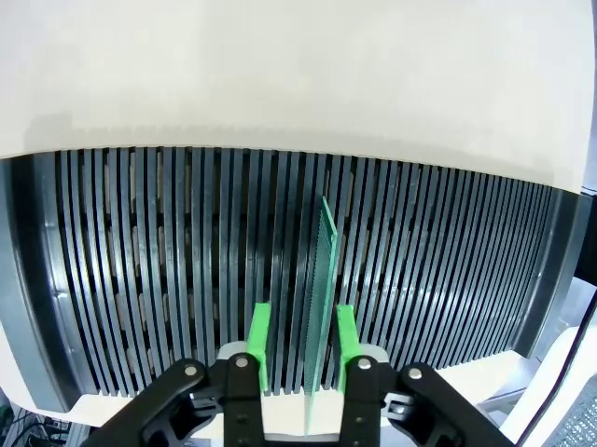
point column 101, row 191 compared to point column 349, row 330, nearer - Point column 349, row 330
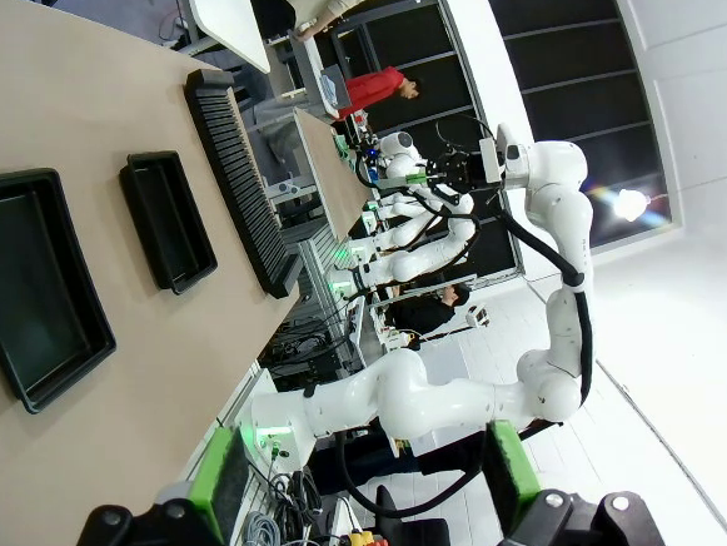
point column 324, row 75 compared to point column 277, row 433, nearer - Point column 277, row 433
